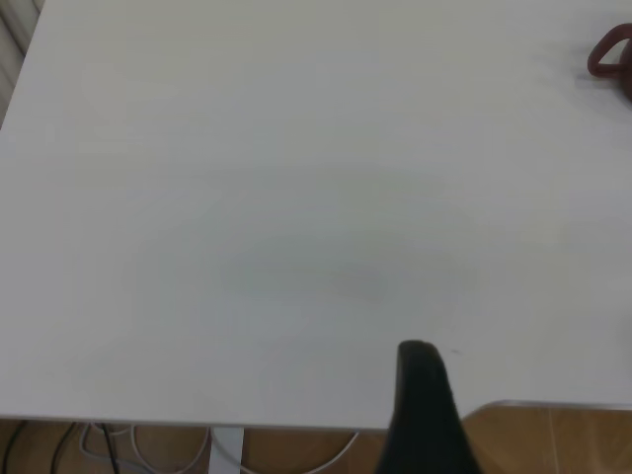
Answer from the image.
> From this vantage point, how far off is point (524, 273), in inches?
Approximately 19.1 inches
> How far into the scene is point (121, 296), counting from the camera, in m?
Approximately 0.479 meters
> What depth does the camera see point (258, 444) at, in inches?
Approximately 43.9 inches
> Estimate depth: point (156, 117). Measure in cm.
Approximately 55.7 centimeters
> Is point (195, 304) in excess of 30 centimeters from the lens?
Yes
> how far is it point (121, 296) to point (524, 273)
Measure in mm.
Approximately 320 millimeters
